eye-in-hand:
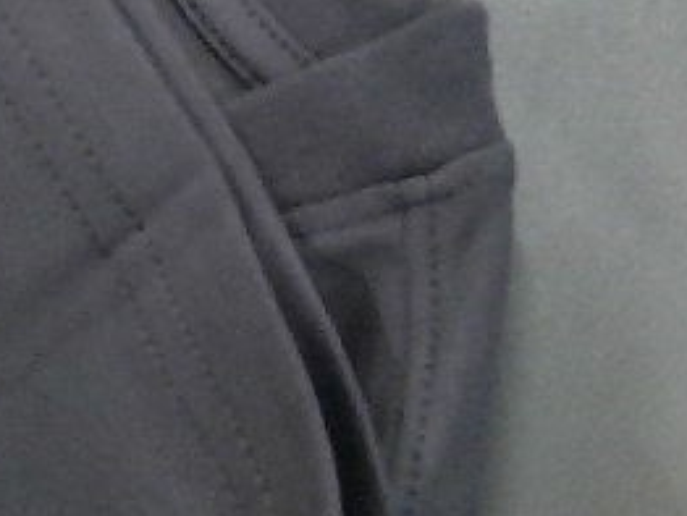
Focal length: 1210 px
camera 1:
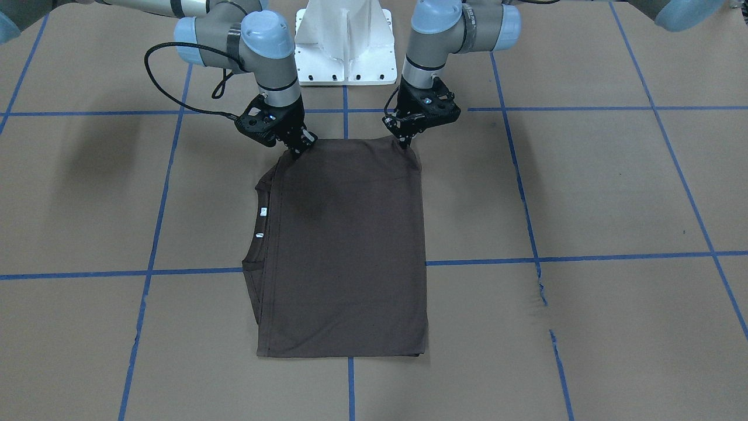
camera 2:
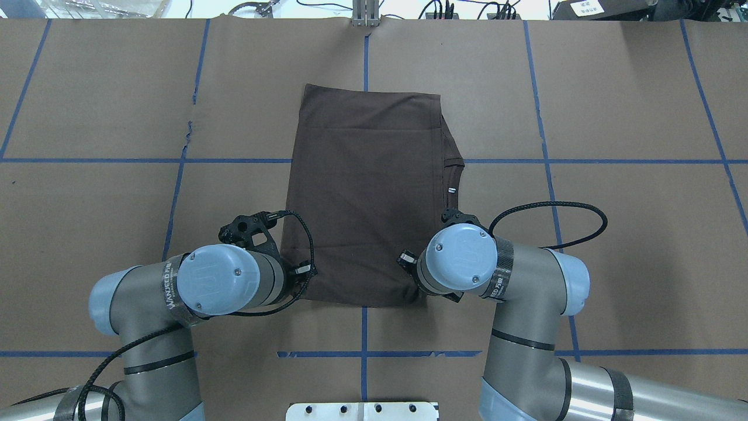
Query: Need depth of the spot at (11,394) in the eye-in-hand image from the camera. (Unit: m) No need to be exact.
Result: Relative to the camera, the spot at (11,394) in the eye-in-hand image sits at a depth of 0.16 metres.
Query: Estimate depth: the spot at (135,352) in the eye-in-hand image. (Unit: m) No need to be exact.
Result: The camera is separated from the spot at (135,352) in the eye-in-hand image by 0.16 metres.
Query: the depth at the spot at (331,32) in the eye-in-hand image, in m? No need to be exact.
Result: The z-distance from the camera to the spot at (331,32) in the eye-in-hand image is 0.17 metres.
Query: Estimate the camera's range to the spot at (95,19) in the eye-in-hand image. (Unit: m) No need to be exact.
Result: The camera sees the spot at (95,19) in the eye-in-hand image at a depth of 0.17 metres.
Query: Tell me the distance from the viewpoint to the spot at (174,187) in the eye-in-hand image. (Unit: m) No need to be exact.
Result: The distance from the camera to the spot at (174,187) in the eye-in-hand image is 0.16 metres.
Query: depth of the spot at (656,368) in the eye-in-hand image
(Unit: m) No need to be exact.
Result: The z-distance from the camera to the spot at (656,368) in the eye-in-hand image is 0.17 metres.
